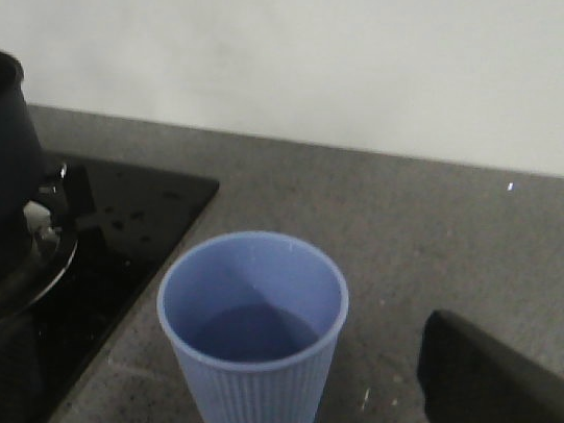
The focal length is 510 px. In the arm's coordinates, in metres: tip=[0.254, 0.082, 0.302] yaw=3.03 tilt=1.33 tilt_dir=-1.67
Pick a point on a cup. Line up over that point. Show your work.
Cup: at (256, 412)
Where the gripper would land: below the image
Gap right in the image ≈ 0.002 m
Gap up in the image ≈ 0.051 m
Image right, in the arm's axes = (cos(yaw), sin(yaw)) = (cos(3.03), sin(3.03)) = (-0.994, 0.111)
Image up, in the arm's axes = (-sin(yaw), cos(yaw)) = (-0.111, -0.994)
Move = gap right × image right + gap up × image up = 0.002 × (-0.994, 0.111) + 0.051 × (-0.111, -0.994) = (-0.008, -0.050) m
New position = tip + move = (0.254, 0.082) + (-0.008, -0.050) = (0.246, 0.032) m
Distance to move = √((-0.008)² + (-0.050)²) = 0.051 m
Lined up before the move (within 0.02 m)? 0.051 ≥ 0.02, so no
